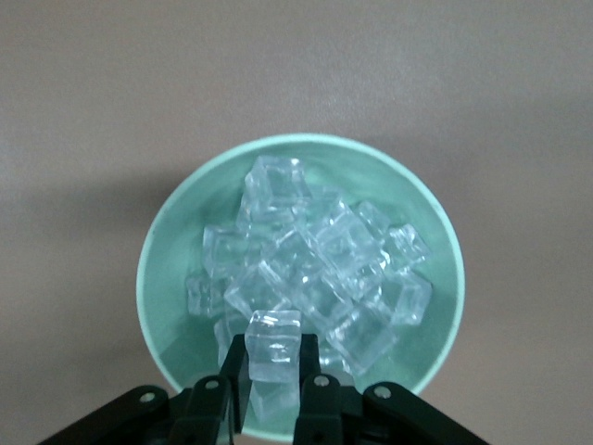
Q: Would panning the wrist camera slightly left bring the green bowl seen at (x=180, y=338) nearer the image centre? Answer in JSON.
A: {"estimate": "yes"}
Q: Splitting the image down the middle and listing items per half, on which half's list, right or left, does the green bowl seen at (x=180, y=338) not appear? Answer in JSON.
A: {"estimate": "right"}
